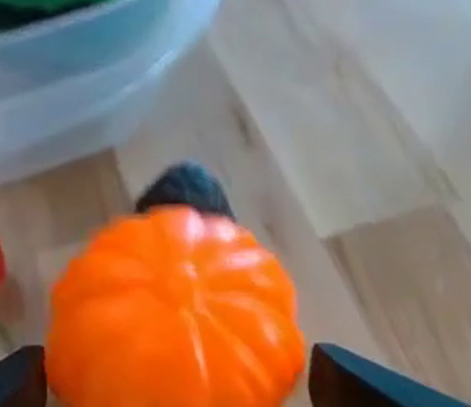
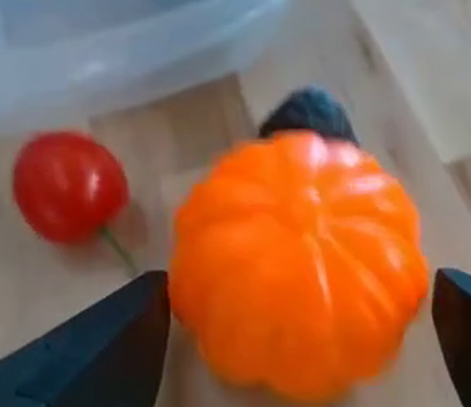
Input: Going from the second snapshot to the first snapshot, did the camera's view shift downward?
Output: No
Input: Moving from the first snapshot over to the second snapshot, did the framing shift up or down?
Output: Down
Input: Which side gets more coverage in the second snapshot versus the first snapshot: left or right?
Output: Left
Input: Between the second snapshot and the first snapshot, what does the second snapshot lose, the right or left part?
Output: Right
